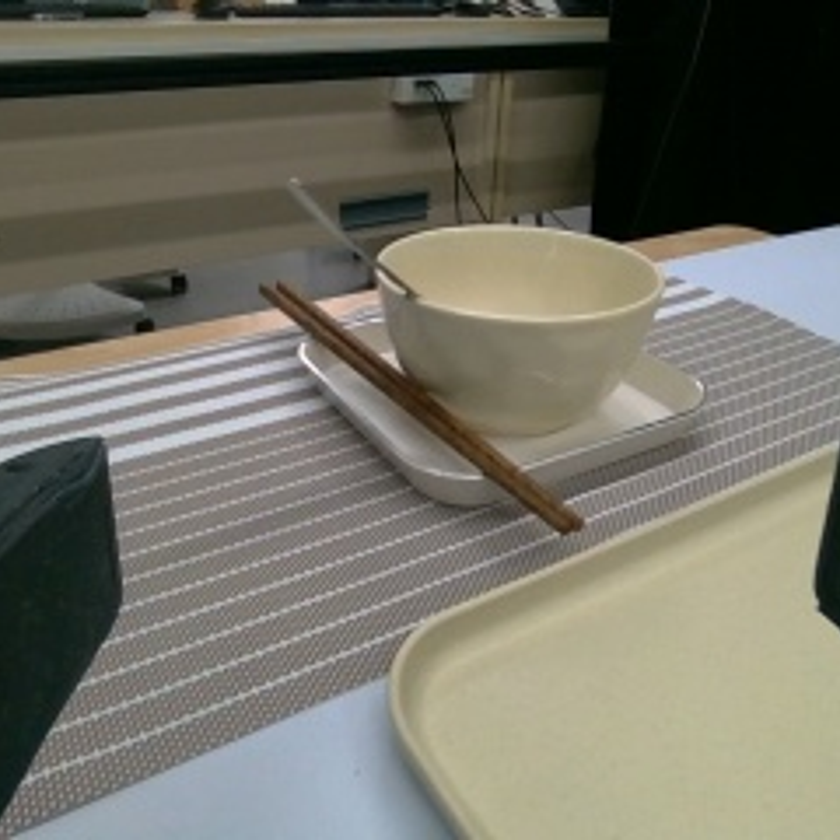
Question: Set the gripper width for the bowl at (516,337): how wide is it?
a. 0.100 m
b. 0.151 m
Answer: a

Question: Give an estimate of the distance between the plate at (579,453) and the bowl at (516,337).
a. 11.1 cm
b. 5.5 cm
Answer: b

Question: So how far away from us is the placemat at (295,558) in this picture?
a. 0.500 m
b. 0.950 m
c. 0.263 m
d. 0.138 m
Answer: c

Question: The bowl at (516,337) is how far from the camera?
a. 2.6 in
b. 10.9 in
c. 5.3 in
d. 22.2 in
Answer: b

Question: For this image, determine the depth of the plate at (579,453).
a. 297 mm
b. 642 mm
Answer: a

